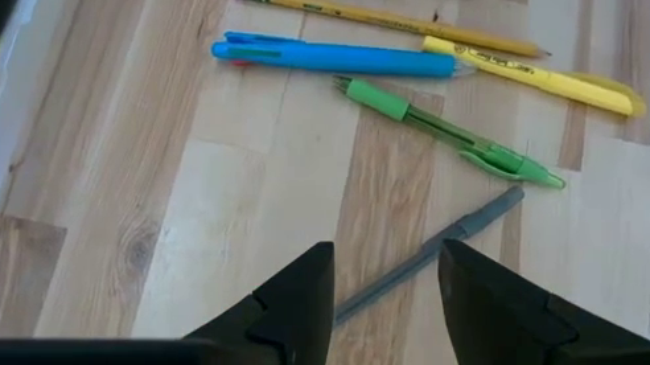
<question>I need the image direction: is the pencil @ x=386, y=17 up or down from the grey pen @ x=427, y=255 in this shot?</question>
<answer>up</answer>
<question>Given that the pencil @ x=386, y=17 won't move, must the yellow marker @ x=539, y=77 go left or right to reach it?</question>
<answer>left</answer>
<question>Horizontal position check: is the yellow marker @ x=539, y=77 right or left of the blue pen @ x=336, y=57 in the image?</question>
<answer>right</answer>
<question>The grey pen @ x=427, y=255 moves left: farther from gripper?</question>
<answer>no</answer>
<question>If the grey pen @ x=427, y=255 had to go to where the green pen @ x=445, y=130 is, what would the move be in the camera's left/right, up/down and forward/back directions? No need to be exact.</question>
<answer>right 1 centimetre, up 7 centimetres and forward 1 centimetre</answer>
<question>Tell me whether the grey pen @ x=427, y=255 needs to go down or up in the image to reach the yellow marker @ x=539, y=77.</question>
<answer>up</answer>
